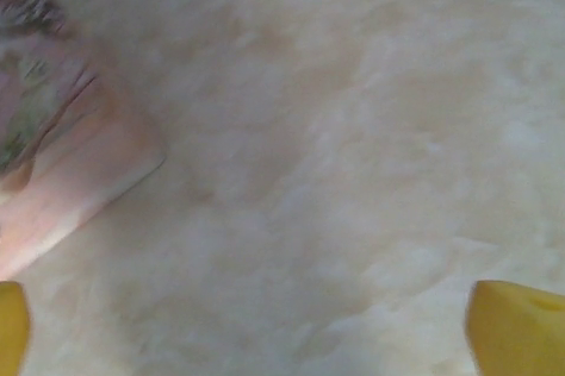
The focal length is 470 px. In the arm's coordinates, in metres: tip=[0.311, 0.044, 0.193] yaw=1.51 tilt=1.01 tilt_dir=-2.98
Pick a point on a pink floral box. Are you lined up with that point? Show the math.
Pink floral box: at (0, 118)
Going straight down, the gripper lands at: (360, 363)
Gap right in the image: about -0.194 m
Gap up in the image: about 0.135 m
Image right, in the arm's axes = (cos(yaw), sin(yaw)) = (cos(1.51), sin(1.51)) = (0.061, 0.998)
Image up, in the arm's axes = (-sin(yaw), cos(yaw)) = (-0.998, 0.061)
Move = gap right * image right + gap up * image up = -0.194 * (0.061, 0.998) + 0.135 * (-0.998, 0.061) = (-0.147, -0.185) m
Goal = tip + move = (0.311, 0.044) + (-0.147, -0.185) = (0.164, -0.141) m
Length of the move = sqrt((-0.147)^2 + (-0.185)^2) = 0.236 m
Lined up (within 0.02 m)? 0.236 >= 0.02, so no
